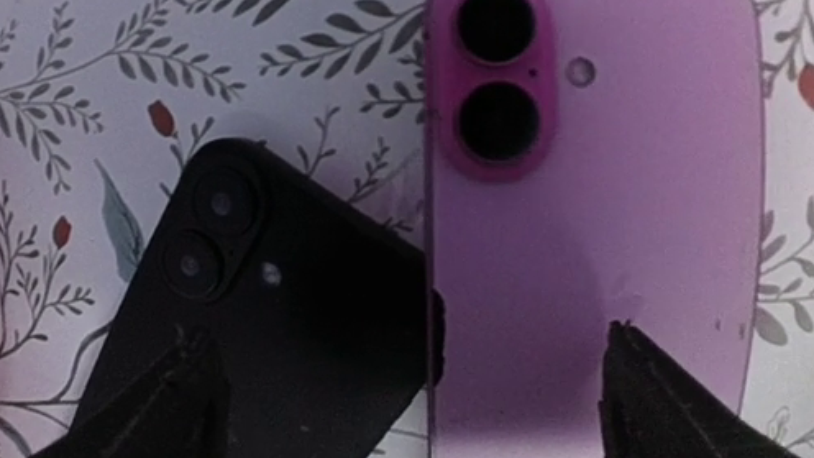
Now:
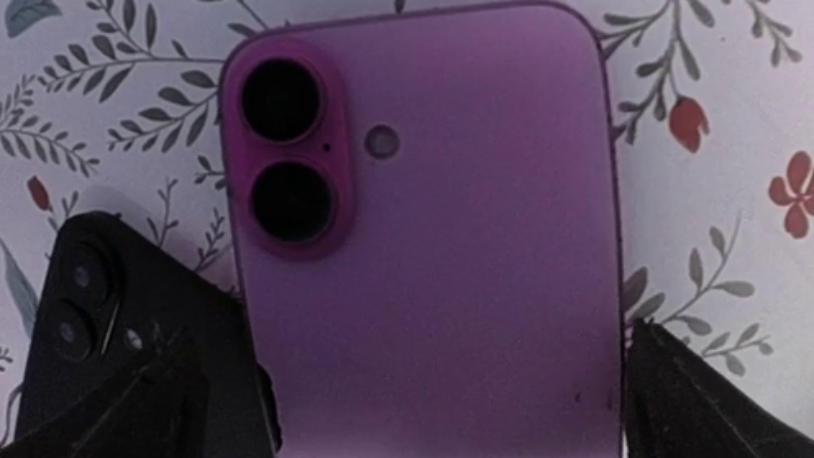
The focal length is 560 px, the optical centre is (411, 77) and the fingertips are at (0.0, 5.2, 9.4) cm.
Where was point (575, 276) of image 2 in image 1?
[729, 208]
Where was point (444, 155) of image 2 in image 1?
[633, 88]
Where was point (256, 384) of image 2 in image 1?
[427, 311]
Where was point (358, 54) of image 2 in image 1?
out of view
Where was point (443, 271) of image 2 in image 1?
[623, 196]
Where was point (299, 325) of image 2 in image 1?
[481, 249]
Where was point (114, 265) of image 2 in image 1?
[261, 191]
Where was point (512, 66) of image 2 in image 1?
[691, 16]
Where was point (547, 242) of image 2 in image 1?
[710, 174]
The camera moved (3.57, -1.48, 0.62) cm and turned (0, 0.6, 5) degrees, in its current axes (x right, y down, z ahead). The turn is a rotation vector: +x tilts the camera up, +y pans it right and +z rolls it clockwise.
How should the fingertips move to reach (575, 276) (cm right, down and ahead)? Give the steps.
In image 1: (729, 208)
Lens distortion: too large to triangulate
Estimated depth: about 9.3 cm
Right of the camera: about 2.9 cm
Down from the camera: about 3.6 cm
From the fingertips = (right, down, depth) - fingertips = (2.9, 3.6, 9.3) - (0.0, 5.2, 9.4) = (2.9, -1.6, -0.1) cm
Between the fingers? maybe
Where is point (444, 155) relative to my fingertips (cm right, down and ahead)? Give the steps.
In image 1: (633, 88)
Lens distortion: small
Corrected for the turn = (633, 88) rotated by (0, -0.6, -5) degrees = (626, 69)
Shift in x = 626 - 444 = 182 px
Pixels from centre = 626 - 411 = 215 px
Depth = (focal length * move right - pixels from centre * move ahead) / shift = (560 * 3.57 - 215 * 0.62) / 182 = (1999.2 - 133.3) / 182 = 1865.9 / 182 = 10.3 cm
Right of the camera = (x - centre x) * depth / focal length = (444 - 411) * 10.3 / 560 = 0.6 cm
Down from the camera = (y - centre y) * depth / focal length = (155 - 77) * 10.3 / 560 = 1.4 cm
From the fingertips = (right, down, depth) - fingertips = (0.6, 1.4, 10.3) - (0.0, 5.2, 9.4) = (0.6, -3.8, 0.9) cm
Between the fingers? no
